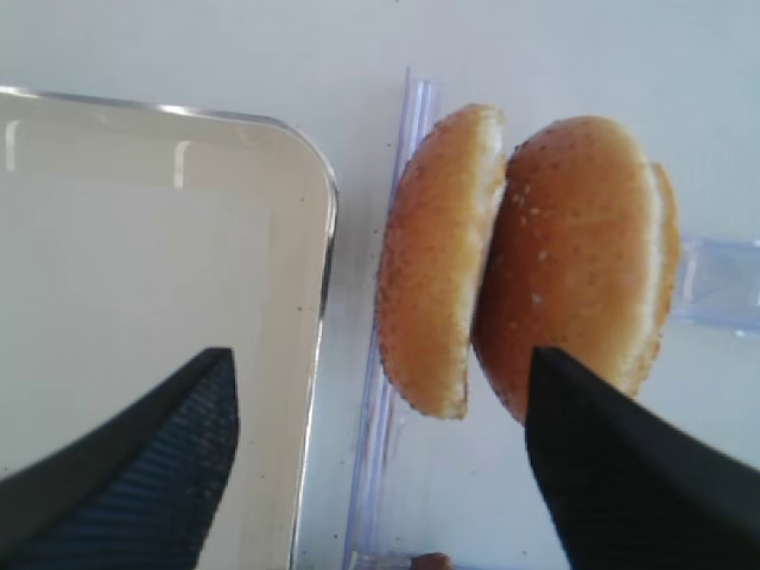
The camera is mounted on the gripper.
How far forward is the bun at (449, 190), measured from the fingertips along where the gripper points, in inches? approximately 1.1 in
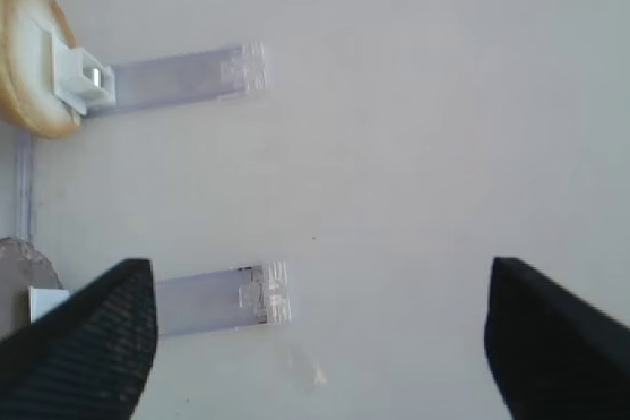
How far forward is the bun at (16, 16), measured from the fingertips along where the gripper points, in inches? approximately 8.0 in
